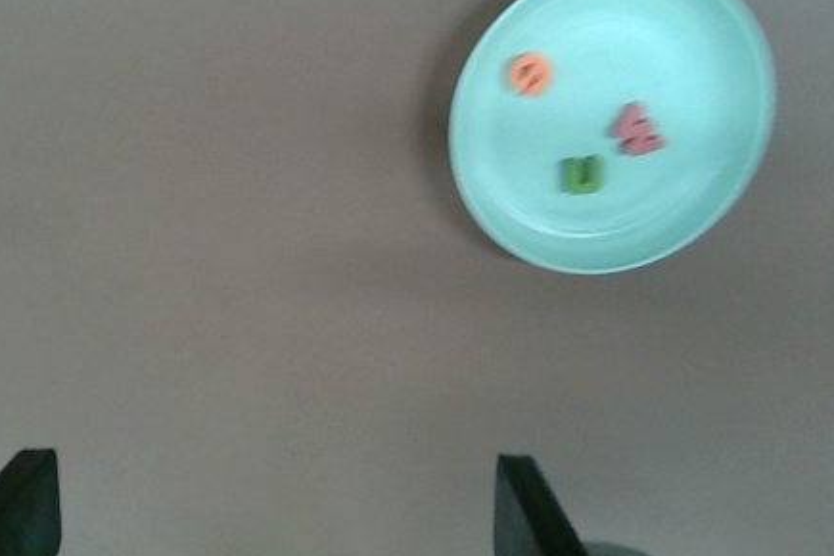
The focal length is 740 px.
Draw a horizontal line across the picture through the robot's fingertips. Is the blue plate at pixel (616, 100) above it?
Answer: yes
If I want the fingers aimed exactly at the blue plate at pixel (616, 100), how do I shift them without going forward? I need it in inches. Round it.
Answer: right by 8 inches, up by 3 inches
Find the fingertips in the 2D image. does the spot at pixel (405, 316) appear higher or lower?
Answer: higher
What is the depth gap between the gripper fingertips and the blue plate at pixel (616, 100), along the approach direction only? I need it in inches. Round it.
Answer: about 12 inches
